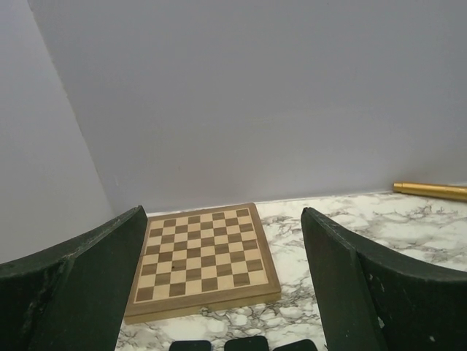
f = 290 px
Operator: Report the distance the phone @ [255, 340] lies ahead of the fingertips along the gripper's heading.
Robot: 1.3 centimeters.
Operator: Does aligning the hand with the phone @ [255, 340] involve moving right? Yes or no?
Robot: Yes.
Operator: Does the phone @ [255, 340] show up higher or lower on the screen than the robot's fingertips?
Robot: Lower.
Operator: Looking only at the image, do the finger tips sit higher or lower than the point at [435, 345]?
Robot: Higher.
